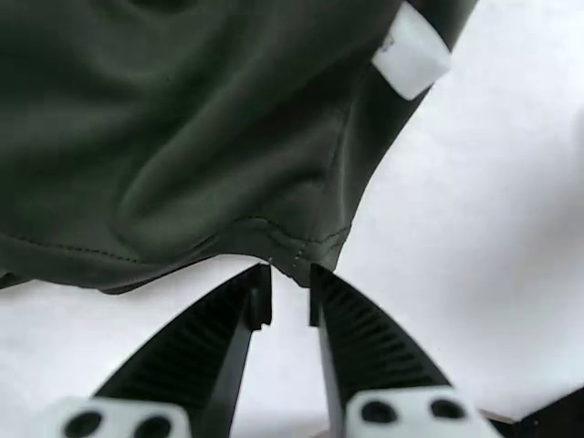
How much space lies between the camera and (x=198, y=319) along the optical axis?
104 mm

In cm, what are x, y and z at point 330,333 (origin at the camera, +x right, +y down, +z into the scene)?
(1.0, 2.8, 10.1)

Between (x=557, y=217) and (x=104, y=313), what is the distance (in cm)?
18.2

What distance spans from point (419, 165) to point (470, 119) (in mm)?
22

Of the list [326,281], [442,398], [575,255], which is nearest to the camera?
[442,398]

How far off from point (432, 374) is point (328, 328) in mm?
27

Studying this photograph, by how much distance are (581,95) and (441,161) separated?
49mm

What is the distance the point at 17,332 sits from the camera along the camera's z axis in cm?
17.7

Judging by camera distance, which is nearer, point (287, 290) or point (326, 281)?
point (326, 281)

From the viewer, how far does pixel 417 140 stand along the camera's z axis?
0.143 metres

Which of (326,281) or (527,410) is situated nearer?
(326,281)

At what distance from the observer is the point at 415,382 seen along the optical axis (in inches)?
3.25

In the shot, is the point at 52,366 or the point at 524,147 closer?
the point at 524,147

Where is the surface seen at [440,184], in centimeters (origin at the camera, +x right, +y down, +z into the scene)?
(5.4, -1.2, 14.9)

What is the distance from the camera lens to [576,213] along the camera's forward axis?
0.503 feet

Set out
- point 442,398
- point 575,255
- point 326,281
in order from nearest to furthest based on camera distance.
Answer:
point 442,398 < point 326,281 < point 575,255

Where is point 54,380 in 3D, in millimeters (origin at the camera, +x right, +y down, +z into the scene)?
(-108, 73, 187)

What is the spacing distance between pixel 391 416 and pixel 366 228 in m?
0.088

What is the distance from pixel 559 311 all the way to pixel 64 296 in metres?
0.203

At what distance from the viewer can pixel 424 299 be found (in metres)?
0.168

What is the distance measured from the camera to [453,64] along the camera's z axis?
0.438 feet

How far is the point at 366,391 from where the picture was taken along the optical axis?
8.2cm

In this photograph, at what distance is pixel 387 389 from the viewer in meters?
0.082
